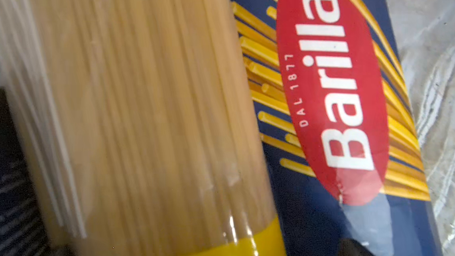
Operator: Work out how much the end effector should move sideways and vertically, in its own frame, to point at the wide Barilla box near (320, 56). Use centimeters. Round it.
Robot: Move 4 cm to the right and 6 cm up.
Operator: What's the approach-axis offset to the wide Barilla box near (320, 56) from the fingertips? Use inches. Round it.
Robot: About 1 in, forward only.
